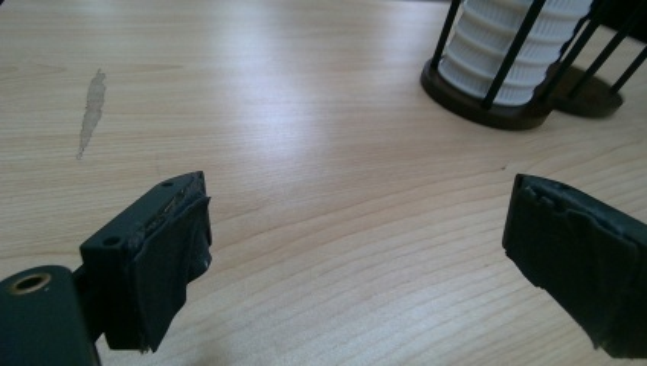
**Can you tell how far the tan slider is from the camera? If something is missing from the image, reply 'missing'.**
missing

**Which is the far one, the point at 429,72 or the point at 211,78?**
The point at 429,72, by depth.

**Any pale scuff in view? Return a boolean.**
true

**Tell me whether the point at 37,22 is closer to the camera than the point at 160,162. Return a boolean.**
false

